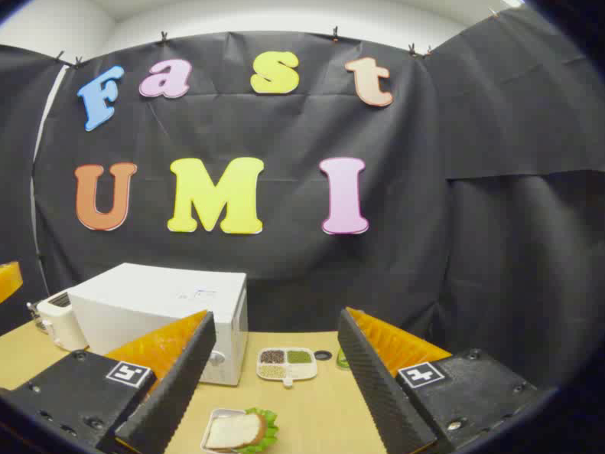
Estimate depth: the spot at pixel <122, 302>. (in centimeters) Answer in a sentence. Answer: The spot at pixel <122, 302> appears at a camera distance of 38.9 centimeters.
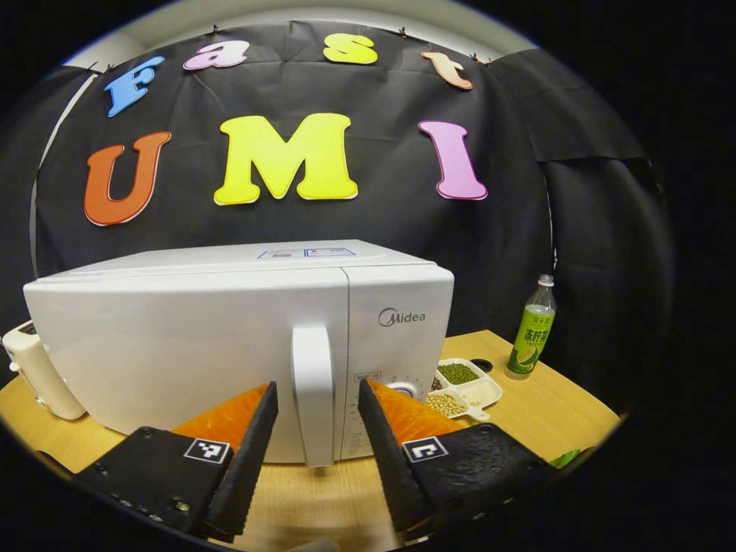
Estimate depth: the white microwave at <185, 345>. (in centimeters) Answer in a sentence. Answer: The white microwave at <185, 345> appears at a camera distance of 10.9 centimeters.
